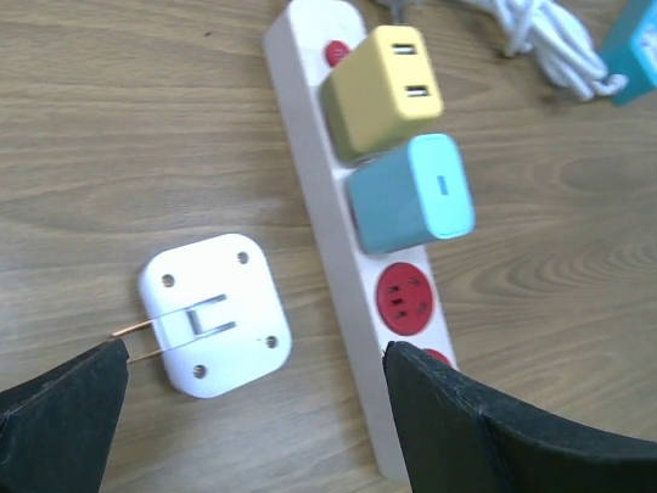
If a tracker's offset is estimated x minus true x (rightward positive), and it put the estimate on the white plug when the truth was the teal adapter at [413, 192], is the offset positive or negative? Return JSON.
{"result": "negative"}

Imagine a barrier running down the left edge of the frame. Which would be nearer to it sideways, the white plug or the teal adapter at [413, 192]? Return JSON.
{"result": "the white plug"}

